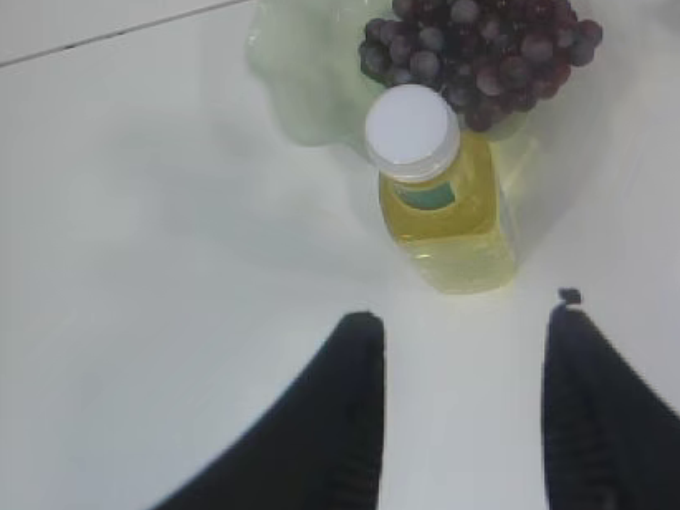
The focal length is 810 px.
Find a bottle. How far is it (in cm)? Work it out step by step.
Position in the image: (440, 196)
Endpoints: (382, 204), (495, 174)
Size in pixels = sqrt((495 - 382)**2 + (204 - 174)**2) = 117 px
True size ~ 6.0 cm
Depth = focal length * true size / size in pixels = 810 * 6.0 / 117 = 41.5 cm
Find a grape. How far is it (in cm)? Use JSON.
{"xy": [536, 48], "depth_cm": 47.2}
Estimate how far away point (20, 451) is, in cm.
53.7
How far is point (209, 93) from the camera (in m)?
0.62
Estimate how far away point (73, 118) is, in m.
0.63
